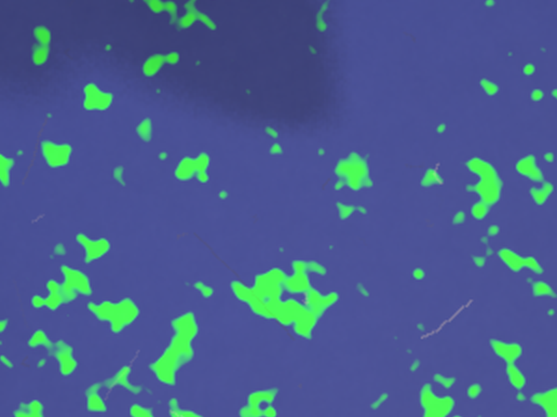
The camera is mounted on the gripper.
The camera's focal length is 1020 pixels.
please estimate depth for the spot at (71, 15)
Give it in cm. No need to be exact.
around 24 cm

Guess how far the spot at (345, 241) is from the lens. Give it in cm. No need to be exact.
around 24 cm

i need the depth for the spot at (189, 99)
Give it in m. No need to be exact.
around 0.24 m

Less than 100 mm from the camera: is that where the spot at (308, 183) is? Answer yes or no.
no

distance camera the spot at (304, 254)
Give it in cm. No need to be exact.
around 24 cm

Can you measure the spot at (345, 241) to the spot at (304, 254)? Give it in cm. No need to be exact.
around 1 cm

